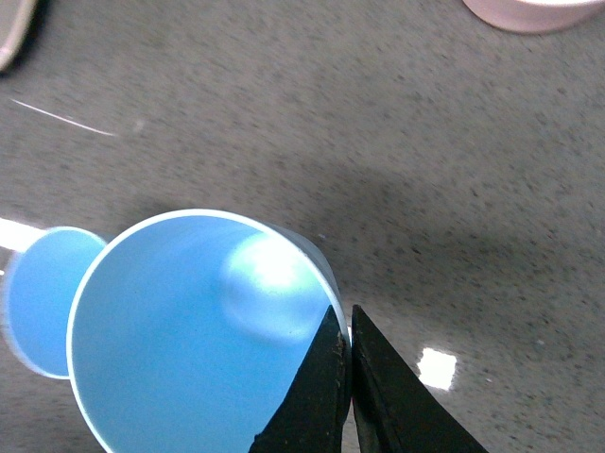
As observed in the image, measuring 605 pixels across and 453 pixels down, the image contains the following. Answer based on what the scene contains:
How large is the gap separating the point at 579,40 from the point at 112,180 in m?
0.321

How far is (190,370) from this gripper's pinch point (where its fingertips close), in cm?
7.0

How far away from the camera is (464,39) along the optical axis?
0.763 feet

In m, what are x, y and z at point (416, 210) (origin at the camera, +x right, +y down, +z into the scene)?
(0.070, -0.013, 0.233)

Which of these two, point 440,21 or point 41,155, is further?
point 41,155

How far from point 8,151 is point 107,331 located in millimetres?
278

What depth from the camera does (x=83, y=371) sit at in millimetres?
104

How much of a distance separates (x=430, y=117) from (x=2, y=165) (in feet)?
1.091

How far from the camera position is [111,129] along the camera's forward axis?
0.932ft

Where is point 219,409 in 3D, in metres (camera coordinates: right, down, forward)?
(-0.029, 0.062, 0.131)

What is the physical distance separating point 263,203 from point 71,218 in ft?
0.508

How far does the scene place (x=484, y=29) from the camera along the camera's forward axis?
230 mm

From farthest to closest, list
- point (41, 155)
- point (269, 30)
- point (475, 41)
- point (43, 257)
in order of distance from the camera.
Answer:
point (41, 155) → point (269, 30) → point (475, 41) → point (43, 257)

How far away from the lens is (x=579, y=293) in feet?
0.695

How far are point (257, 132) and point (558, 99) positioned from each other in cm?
18.6

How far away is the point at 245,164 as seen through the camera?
0.259 metres

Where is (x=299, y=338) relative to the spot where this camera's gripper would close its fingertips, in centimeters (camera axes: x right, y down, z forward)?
(-1.0, 2.7, 7.3)

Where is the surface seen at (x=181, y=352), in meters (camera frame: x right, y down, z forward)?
(-0.046, 0.046, 0.143)

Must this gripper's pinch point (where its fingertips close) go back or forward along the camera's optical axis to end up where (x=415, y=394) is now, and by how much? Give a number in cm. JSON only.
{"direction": "back", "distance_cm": 3.2}

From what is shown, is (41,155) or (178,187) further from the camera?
(41,155)

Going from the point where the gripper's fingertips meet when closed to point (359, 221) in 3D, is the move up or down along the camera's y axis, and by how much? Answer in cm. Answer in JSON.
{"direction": "up", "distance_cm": 2.9}

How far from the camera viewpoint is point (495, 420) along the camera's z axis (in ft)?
0.714

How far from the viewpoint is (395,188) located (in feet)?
0.777

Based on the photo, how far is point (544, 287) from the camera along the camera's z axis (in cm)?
21.6

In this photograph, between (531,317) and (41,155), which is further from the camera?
(41,155)

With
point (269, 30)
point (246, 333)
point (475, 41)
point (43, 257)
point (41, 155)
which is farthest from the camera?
point (41, 155)

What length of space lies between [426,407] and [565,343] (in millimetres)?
198
